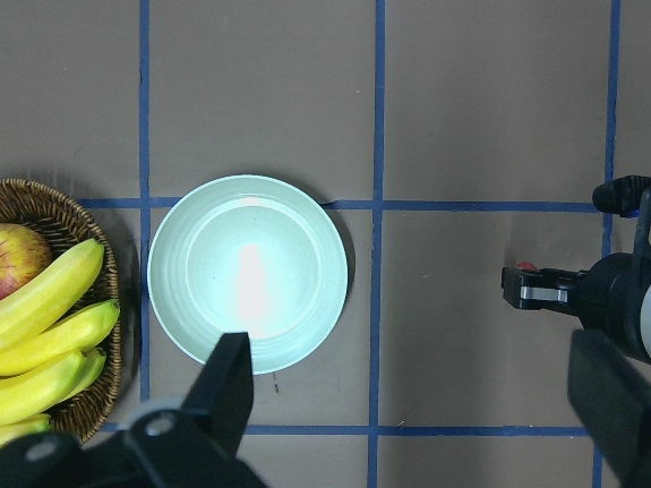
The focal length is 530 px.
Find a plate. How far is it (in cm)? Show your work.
Pixel: (247, 258)
Edge pixels: (149, 253), (345, 291)
Size in the image = √((345 − 149)² + (291 − 253)²) = 200 px
Physical size ≈ 19.4 cm
Distance from the camera = focal length × physical size ÷ size in the image = 530 × 19.4 ÷ 200 = 51.4 cm
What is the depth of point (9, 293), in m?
0.466
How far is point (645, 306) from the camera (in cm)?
31.4
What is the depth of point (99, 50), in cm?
52.7
